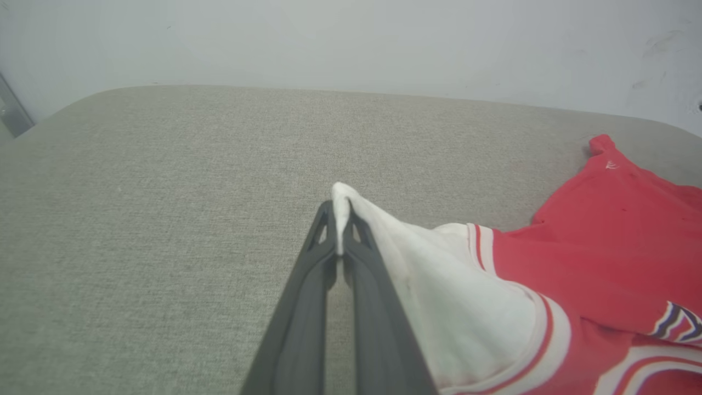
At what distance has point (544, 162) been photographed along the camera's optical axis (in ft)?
0.962

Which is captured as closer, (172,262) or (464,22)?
(172,262)

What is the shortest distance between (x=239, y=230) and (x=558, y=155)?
0.350 metres

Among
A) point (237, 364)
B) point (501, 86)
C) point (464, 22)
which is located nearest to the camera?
point (237, 364)

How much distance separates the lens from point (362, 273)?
70 millimetres

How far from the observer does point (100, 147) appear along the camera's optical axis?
25.8 cm

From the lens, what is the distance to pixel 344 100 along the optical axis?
395mm

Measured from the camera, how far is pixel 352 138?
297mm

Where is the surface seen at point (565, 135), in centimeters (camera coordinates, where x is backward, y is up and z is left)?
(-35.2, 7.1, -29.1)

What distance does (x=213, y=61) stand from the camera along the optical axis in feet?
1.740

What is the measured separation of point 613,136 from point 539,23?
0.297 metres

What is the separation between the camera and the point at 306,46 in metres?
0.523

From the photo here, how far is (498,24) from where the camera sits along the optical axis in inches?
20.33

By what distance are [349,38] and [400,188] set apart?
1.335 feet

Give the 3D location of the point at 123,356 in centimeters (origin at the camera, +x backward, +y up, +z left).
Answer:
(-13.6, -9.0, 12.1)

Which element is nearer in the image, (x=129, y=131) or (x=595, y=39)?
(x=129, y=131)

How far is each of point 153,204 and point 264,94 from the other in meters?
0.239

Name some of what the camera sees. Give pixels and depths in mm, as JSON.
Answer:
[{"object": "wall", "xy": [351, 43], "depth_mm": 525}]
